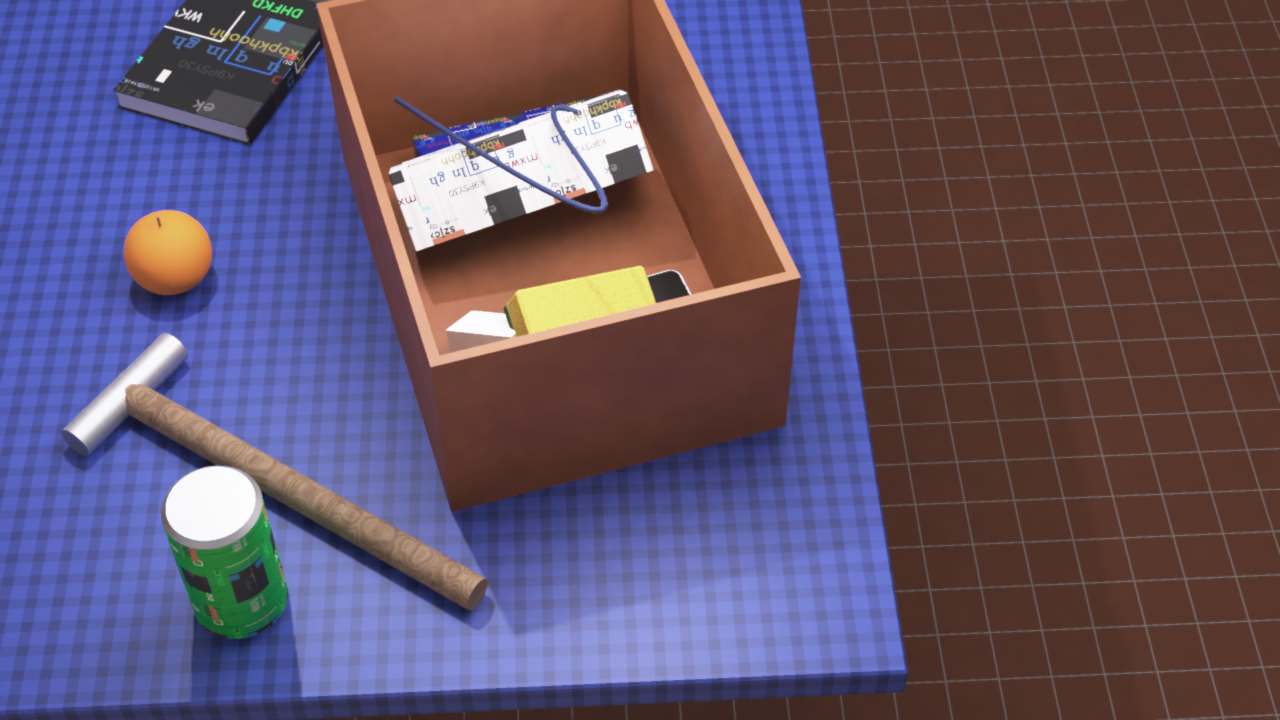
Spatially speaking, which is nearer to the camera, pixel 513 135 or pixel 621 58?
pixel 513 135

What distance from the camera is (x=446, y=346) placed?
1450 mm

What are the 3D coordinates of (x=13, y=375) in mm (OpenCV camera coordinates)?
(-484, 12, 1436)

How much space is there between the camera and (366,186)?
1397mm

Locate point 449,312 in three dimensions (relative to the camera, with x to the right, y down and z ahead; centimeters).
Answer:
(-15.1, -3.8, 147.2)

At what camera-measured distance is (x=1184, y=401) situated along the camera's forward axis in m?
2.323

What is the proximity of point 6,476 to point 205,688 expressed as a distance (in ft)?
0.810

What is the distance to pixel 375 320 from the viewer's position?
1.470 meters

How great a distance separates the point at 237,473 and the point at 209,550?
5.8 centimetres

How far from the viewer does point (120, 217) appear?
60.63 inches

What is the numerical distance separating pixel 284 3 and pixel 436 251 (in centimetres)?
32.4

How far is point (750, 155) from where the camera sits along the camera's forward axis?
1.585 m

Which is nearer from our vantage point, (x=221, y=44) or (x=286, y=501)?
(x=286, y=501)

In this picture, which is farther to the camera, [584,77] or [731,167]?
[584,77]

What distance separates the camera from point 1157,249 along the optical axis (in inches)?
97.75

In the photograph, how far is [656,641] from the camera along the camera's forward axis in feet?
4.229

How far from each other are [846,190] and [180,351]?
131.2 centimetres

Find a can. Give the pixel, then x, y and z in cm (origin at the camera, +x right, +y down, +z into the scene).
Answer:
[225,551], at (-26.8, 12.4, 120.3)
